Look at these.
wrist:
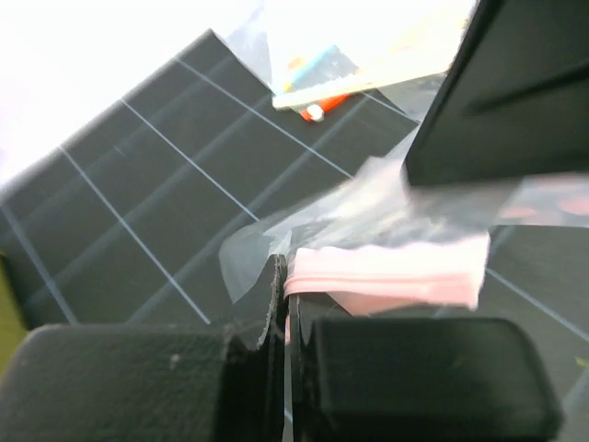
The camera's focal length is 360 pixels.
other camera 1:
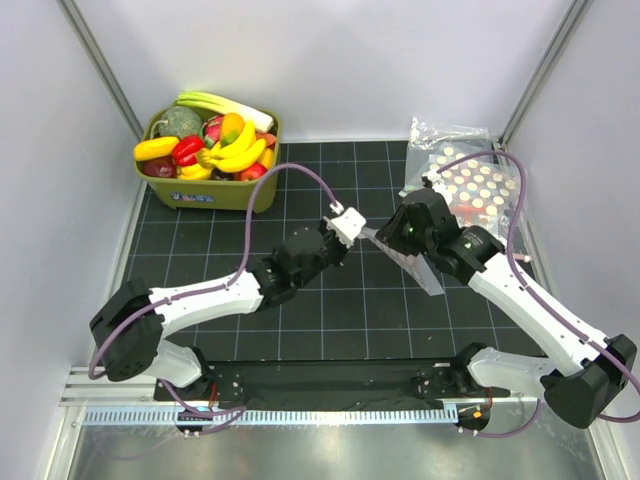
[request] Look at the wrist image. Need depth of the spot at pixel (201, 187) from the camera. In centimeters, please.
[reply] approx. 42.8 cm
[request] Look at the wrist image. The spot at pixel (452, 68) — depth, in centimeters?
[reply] approx. 10.4 cm
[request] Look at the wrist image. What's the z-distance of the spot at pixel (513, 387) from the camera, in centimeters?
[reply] approx. 3.0 cm
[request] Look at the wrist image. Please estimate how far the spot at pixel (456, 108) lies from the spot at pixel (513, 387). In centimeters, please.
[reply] approx. 9.4 cm
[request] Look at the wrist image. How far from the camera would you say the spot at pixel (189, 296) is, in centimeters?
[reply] approx. 36.7 cm
